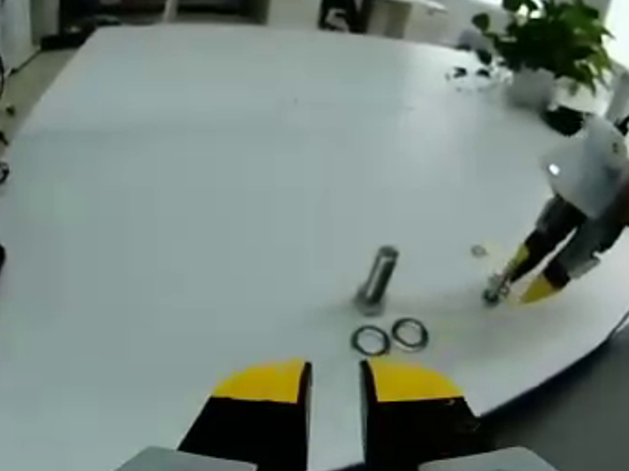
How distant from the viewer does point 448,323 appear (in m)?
0.353

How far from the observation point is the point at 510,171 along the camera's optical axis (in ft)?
2.015

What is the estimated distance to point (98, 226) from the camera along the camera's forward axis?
372 mm

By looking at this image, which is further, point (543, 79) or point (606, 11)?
point (606, 11)

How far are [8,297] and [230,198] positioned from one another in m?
0.274

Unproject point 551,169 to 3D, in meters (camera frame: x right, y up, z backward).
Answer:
(0.200, 0.051, -0.282)

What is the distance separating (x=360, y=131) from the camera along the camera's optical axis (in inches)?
24.68

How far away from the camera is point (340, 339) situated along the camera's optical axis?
32.7 centimetres

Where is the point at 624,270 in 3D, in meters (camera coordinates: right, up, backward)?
(0.464, -0.069, -0.450)

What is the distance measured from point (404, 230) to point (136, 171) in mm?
340

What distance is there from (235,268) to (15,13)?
361.4cm

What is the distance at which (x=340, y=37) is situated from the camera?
3.680ft

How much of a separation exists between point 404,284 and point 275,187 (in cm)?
19.7

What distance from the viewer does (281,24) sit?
286.7 cm

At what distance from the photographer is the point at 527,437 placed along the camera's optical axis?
26.9 centimetres

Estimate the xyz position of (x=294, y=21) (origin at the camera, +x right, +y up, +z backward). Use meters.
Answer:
(-0.180, 1.758, -2.863)

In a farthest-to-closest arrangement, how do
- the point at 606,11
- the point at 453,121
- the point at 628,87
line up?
the point at 606,11, the point at 628,87, the point at 453,121

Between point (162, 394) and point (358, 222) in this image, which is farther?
point (358, 222)

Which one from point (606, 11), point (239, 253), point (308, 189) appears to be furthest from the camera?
point (606, 11)

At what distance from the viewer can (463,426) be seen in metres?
0.078

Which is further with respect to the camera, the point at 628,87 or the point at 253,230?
the point at 628,87

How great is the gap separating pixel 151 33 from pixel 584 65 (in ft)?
4.020

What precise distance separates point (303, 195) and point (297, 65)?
0.504 meters
